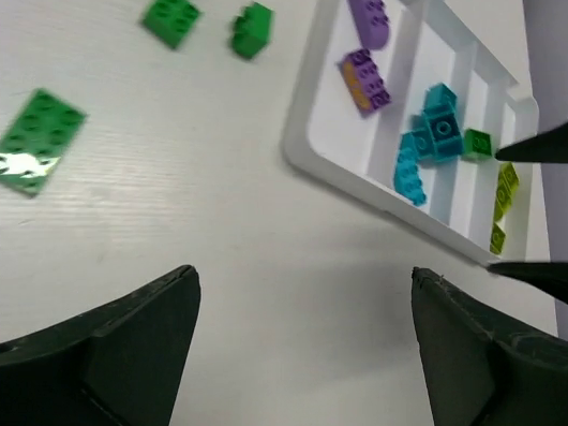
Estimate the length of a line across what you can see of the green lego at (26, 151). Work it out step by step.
Real size ≈ 6.3 cm
Edges: (6, 183), (59, 100)
Apparent size = √((59 − 6)² + (183 − 100)²) = 98 px
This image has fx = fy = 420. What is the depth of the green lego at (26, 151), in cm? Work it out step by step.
Depth = focal length × real size / apparent size = 420 × 6.3 / 98 = 27.0 cm
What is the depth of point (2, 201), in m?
0.257
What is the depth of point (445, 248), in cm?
51.0
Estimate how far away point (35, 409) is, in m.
0.065
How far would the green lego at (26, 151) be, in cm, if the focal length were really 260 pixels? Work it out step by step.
Depth = focal length × real size / apparent size = 260 × 6.3 / 98 = 16.7 cm
